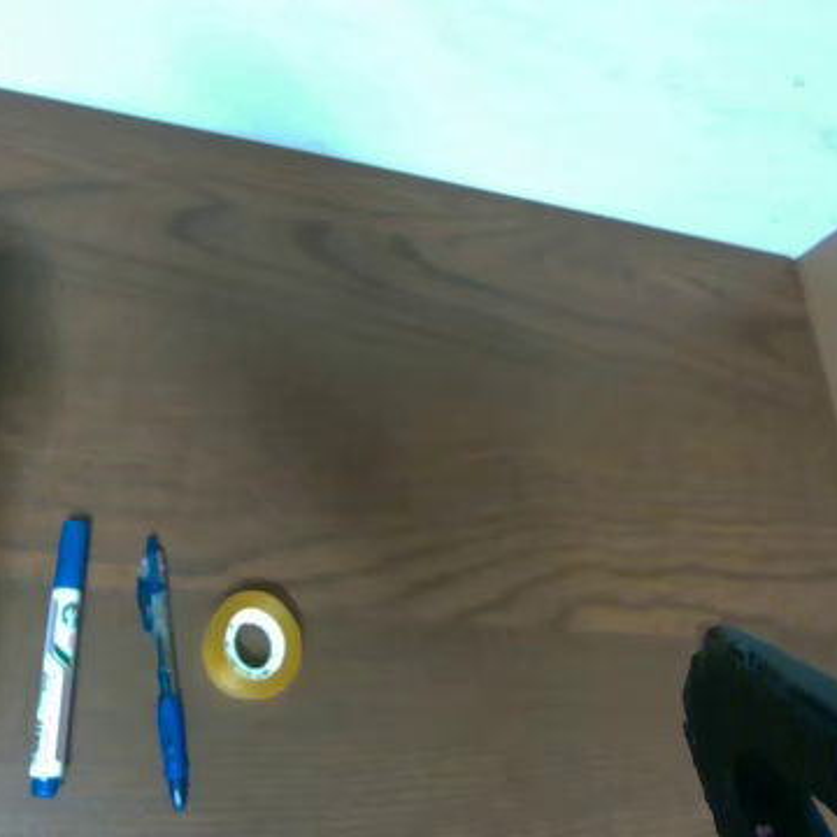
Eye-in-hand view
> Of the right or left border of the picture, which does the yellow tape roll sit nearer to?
left
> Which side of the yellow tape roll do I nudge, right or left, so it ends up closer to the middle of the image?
left
